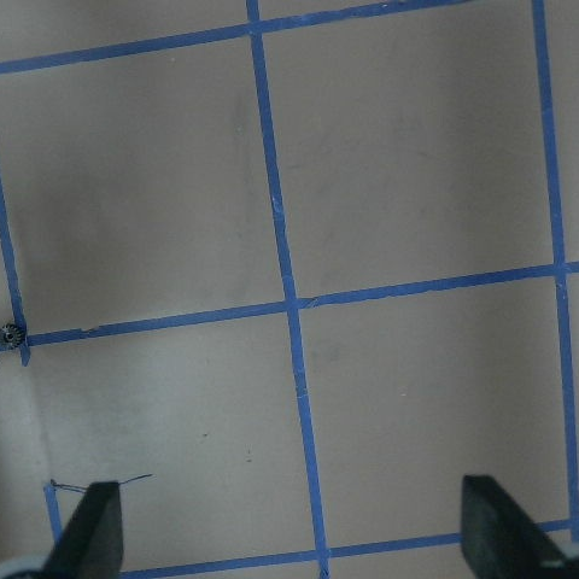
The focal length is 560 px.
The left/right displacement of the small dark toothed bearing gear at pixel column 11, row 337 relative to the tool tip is 22.5 cm to the left.
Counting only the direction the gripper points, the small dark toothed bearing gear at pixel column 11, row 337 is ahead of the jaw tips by 34.6 cm.
